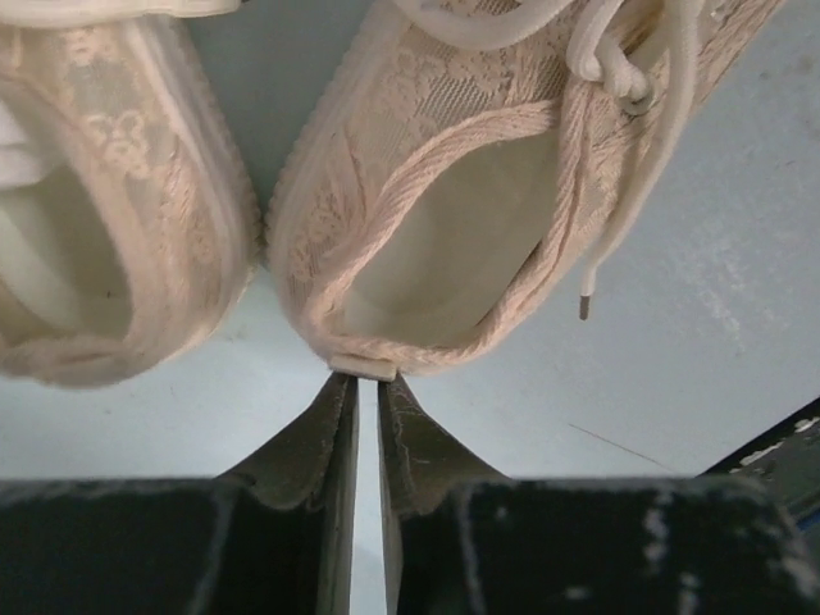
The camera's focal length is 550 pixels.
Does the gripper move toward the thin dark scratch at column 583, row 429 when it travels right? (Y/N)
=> Y.
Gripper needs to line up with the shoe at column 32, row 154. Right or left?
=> Left.
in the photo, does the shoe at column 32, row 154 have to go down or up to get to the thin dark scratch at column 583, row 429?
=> Down.
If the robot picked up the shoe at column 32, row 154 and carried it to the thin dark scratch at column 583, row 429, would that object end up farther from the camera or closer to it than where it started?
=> Farther.
